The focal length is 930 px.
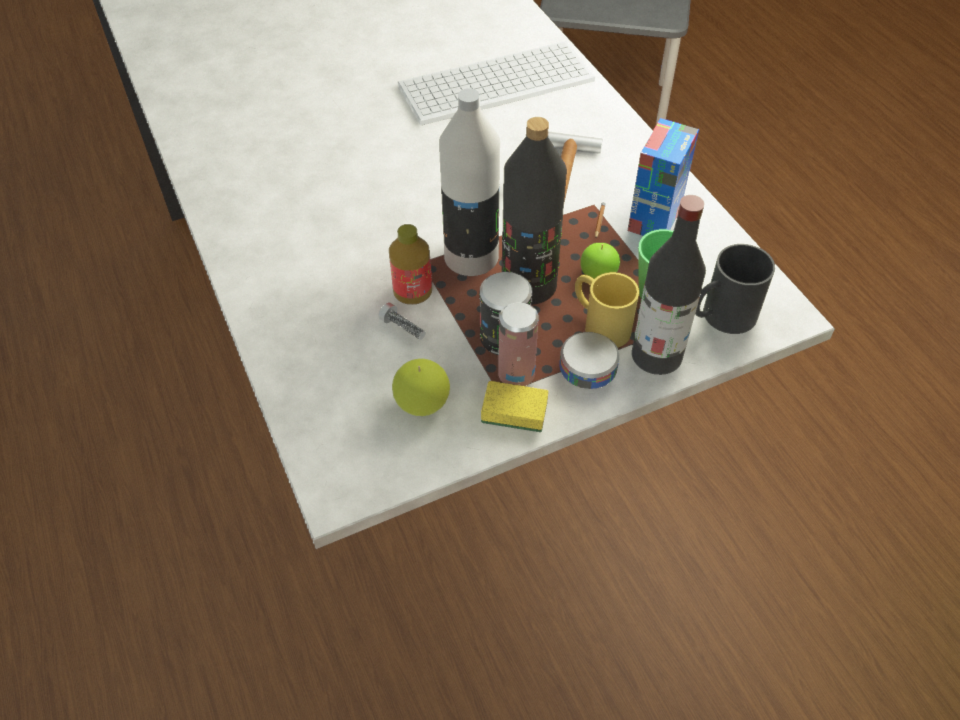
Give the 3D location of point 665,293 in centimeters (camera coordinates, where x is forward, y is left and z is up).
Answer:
(123.1, -24.5, 8.8)

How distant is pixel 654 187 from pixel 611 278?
0.625ft

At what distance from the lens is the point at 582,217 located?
1.57 meters

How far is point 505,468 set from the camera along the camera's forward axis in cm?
129.0

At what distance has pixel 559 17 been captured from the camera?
2.74m

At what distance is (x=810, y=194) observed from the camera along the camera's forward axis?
2.94 m

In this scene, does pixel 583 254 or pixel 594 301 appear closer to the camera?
pixel 594 301

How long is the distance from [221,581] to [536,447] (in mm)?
1155

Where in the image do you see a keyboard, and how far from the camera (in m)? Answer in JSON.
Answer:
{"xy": [496, 81], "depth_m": 1.780}

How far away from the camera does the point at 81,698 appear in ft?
6.50

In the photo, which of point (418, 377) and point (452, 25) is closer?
point (418, 377)

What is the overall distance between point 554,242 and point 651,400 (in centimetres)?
26.8

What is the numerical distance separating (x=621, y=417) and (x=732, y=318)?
0.23 m

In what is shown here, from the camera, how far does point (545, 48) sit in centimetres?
184.6

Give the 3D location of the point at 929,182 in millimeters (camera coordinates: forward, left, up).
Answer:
(2975, -1434, 566)

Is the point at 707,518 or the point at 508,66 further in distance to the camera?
the point at 707,518

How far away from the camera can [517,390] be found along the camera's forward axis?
131.5 cm

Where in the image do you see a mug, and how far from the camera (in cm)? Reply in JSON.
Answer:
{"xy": [733, 297], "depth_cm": 135.4}

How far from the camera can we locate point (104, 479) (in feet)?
7.59
